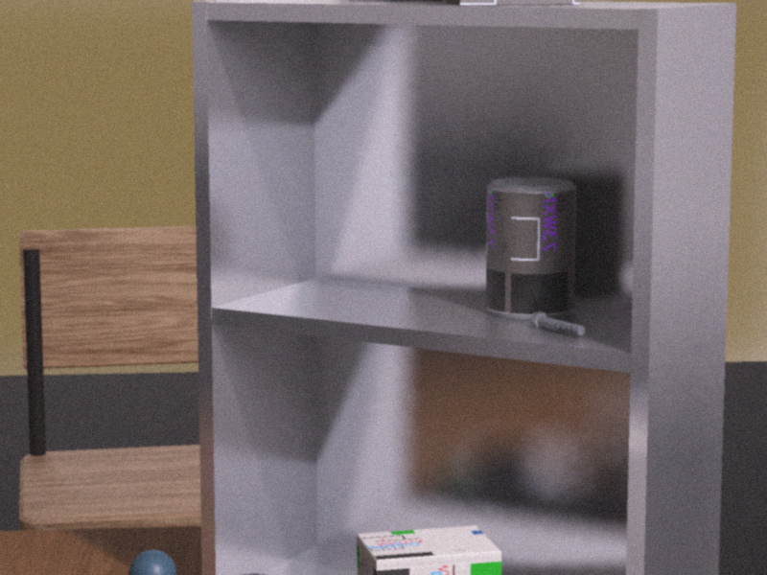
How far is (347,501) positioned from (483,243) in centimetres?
29.1

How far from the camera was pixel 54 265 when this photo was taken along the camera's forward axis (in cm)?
326.8

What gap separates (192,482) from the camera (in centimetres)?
314.3

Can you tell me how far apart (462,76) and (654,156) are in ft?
0.990

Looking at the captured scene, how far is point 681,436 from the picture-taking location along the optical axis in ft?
4.952

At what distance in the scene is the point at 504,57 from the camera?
5.388ft

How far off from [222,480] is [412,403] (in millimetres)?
193

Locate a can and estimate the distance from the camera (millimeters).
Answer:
[530,246], 1561 millimeters

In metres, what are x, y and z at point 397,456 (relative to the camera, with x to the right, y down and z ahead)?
(0.013, 0.156, 1.758)

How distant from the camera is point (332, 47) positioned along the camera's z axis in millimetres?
1726

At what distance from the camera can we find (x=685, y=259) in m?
1.482

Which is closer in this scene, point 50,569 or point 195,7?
point 195,7

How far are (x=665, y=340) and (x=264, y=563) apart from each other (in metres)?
0.474

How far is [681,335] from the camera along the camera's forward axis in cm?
149.0

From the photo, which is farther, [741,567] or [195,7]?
[741,567]

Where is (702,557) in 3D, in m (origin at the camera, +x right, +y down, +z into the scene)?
(0.263, 0.223, 1.578)

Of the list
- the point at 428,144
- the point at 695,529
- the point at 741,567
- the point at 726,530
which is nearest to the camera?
the point at 695,529

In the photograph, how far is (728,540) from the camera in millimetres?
4336
